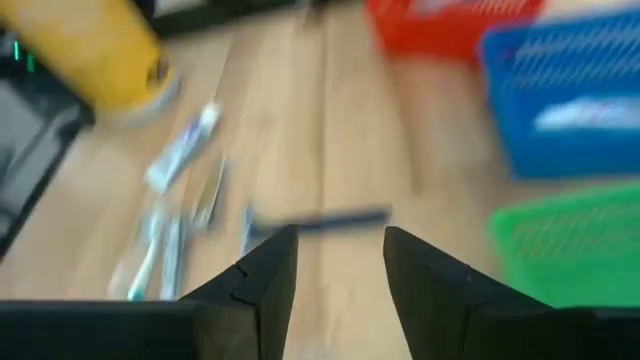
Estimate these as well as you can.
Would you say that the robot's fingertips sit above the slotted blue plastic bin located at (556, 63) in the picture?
Nope.
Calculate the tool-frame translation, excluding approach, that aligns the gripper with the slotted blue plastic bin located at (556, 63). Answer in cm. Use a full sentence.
Move the gripper 17.8 cm to the right and 5.5 cm up.
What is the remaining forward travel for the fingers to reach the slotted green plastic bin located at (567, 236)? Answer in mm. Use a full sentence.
The approach depth from the fingertips to the slotted green plastic bin located at (567, 236) is about 61 mm.
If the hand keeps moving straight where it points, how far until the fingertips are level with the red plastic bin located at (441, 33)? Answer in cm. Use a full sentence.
The forward distance from the fingertips along the tool axis to the red plastic bin located at (441, 33) is 22.8 cm.
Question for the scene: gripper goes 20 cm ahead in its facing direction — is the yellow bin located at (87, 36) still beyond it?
yep
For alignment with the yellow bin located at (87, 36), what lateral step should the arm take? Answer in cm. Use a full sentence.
The side offset from the fingertips to the yellow bin located at (87, 36) works out to 23.8 cm to the left.
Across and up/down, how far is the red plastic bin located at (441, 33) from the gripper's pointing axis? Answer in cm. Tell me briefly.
Shift 10.3 cm to the right and 8.0 cm up.
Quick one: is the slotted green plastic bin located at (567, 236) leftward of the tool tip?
nope
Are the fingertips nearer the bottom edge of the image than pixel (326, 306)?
Nope.
